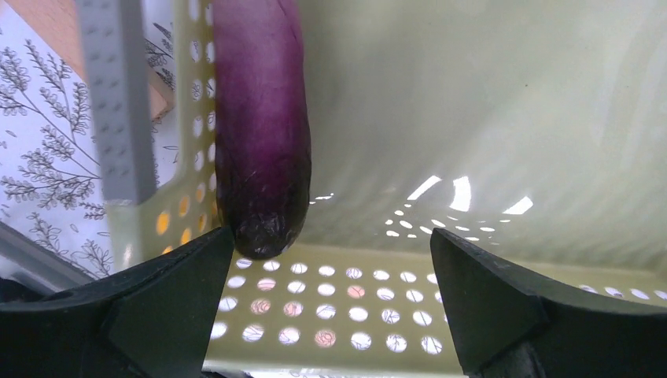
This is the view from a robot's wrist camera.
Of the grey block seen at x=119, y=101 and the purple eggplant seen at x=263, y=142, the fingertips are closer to the purple eggplant.
